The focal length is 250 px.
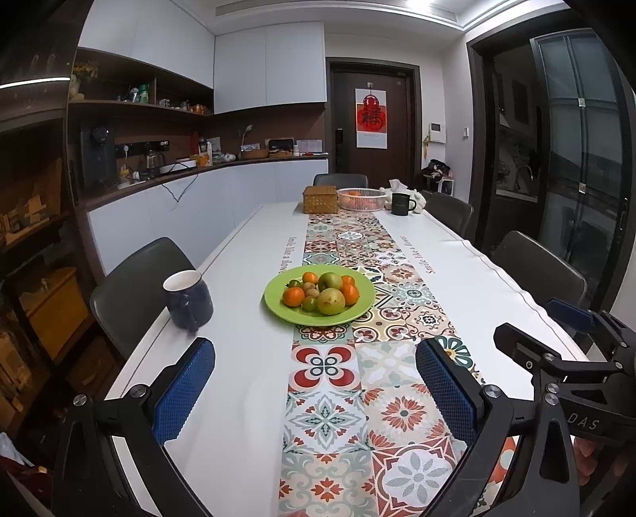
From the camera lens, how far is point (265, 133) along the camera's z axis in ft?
6.84

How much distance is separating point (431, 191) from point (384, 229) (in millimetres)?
1657

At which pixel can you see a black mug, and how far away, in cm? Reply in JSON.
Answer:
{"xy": [401, 203], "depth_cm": 103.6}

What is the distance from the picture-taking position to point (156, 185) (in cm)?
101.3

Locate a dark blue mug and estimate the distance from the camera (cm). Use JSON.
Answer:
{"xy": [188, 300], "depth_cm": 37.7}

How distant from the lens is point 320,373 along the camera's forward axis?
1.066 feet

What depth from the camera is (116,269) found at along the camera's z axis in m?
0.41

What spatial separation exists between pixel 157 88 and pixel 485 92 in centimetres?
262.0

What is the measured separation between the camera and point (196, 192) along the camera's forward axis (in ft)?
4.70

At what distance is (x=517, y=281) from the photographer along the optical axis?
512 mm

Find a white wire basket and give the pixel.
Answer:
[361, 199]

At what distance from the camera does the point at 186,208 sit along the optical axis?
132.1cm

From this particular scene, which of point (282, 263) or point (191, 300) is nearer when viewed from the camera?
point (191, 300)

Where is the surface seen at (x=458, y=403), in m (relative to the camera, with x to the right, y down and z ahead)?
(0.051, 0.048, 0.067)

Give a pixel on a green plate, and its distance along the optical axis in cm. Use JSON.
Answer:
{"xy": [358, 310], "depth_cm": 42.3}

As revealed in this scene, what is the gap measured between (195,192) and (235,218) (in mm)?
731

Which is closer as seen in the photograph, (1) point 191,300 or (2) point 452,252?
(1) point 191,300

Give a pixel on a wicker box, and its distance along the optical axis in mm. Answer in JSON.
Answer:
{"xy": [320, 199], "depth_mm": 1063}

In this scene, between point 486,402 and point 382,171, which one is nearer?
point 486,402

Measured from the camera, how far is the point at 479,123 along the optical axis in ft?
4.60

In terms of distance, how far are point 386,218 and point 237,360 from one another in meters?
0.88

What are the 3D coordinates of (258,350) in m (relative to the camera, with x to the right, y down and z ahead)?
(-0.091, 0.127, 0.367)
